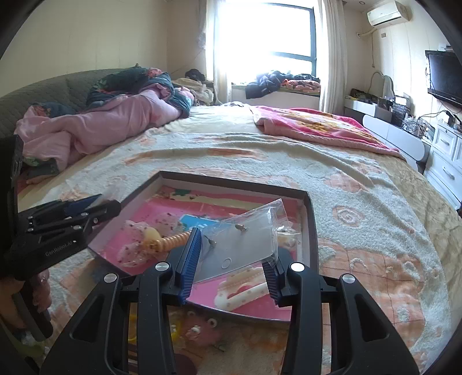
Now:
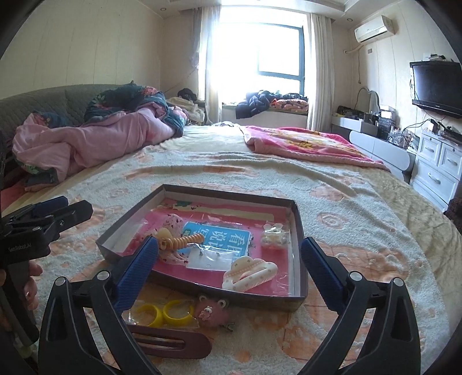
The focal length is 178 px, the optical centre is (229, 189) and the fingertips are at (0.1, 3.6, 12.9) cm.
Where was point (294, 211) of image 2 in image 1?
[306, 204]
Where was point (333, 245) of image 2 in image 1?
[349, 248]
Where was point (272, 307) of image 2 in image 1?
[271, 326]
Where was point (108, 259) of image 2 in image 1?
[98, 258]
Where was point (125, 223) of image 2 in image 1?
[117, 216]
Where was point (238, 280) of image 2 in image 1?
[234, 294]
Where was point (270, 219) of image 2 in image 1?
[279, 212]
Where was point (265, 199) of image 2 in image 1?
[273, 189]
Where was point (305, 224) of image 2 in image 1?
[318, 220]
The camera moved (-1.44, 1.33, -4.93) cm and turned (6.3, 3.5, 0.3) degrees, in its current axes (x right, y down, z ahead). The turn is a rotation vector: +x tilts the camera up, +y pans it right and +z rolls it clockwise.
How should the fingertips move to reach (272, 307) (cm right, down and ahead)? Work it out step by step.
In image 1: (271, 326)
Lens distortion: too large to triangulate
Estimated depth ≈ 16.7 cm
Right of the camera ≈ 5.0 cm
Down from the camera ≈ 13.7 cm
Offset = (right, down, depth) - fingertips = (5.0, 13.7, 16.7) - (0.1, 3.6, 12.9) = (4.9, 10.1, 3.8) cm
Would the fingertips close on that exact spot? no
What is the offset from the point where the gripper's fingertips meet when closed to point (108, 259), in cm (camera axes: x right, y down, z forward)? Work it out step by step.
In image 1: (98, 258)
Lens distortion: too large to triangulate
Estimated depth ≈ 21.5 cm
Right of the camera ≈ -18.9 cm
Down from the camera ≈ 11.0 cm
Offset = (right, down, depth) - fingertips = (-18.9, 11.0, 21.5) - (0.1, 3.6, 12.9) = (-19.0, 7.4, 8.6) cm
Would the fingertips close on that exact spot? no
